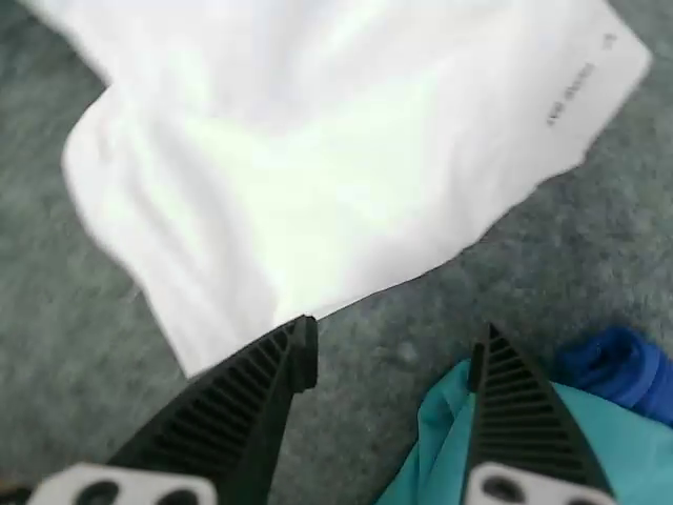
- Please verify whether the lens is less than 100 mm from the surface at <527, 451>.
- yep
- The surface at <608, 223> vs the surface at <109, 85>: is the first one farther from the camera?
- yep
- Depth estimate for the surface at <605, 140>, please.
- about 215 mm
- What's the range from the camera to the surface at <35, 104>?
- about 170 mm
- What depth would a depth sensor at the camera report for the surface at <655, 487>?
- about 204 mm
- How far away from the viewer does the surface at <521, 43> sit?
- about 198 mm
